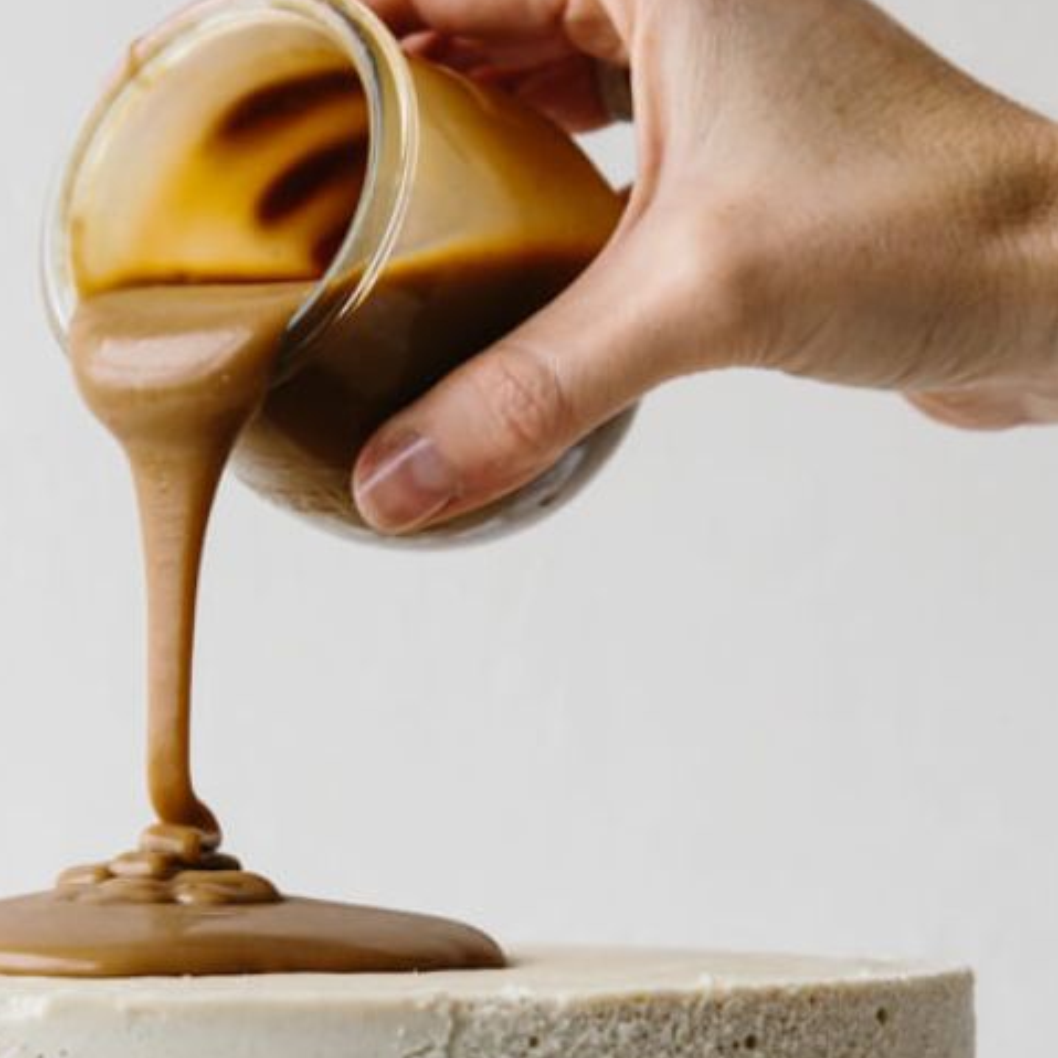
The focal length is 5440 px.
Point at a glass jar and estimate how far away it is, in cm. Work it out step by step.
Position in the image: (332, 224)
Edge pixels: (122, 67), (615, 442)
Apparent size = sqrt((615 - 122)**2 + (442 - 67)**2) = 619 px
Physical size ~ 9.1 cm
Depth = focal length * physical size / apparent size = 5440 * 9.1 / 619 = 80.0 cm
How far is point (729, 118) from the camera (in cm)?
77.3
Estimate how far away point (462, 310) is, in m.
0.78
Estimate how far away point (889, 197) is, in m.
0.77
